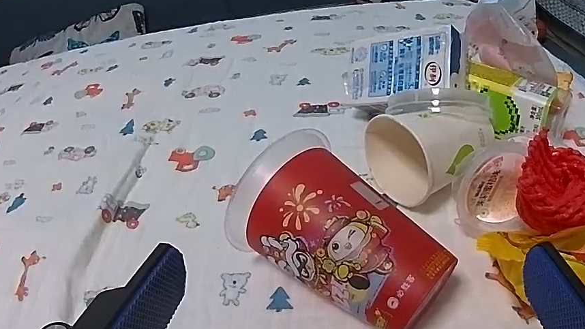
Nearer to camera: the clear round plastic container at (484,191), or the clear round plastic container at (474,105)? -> clear round plastic container at (484,191)
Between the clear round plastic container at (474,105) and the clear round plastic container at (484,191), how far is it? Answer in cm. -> 7
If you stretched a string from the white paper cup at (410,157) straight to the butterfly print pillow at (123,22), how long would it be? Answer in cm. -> 129
